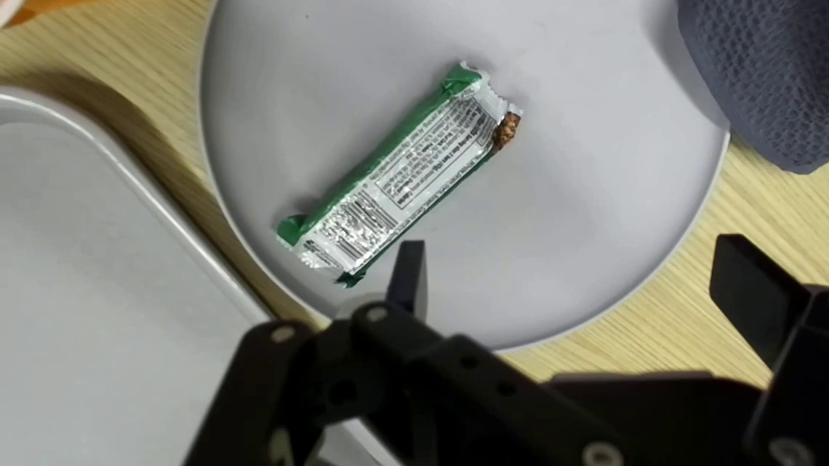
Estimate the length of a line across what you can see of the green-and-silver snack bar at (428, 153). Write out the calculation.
Physical size ≈ 13.2 cm
Opposite edges: (306, 264), (495, 93)
Apparent size = √((495 - 306)² + (264 - 93)²) = 255 px
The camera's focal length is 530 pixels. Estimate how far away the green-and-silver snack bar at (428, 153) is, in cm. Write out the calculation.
Depth = focal length × physical size / apparent size = 530 × 13.2 / 255 = 27.4 cm
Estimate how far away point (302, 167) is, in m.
0.28
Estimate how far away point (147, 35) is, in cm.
24.9
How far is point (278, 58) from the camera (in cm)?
25.6
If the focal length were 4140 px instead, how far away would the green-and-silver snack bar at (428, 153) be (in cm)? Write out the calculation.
Depth = focal length × physical size / apparent size = 4140 × 13.2 / 255 = 214.3 cm
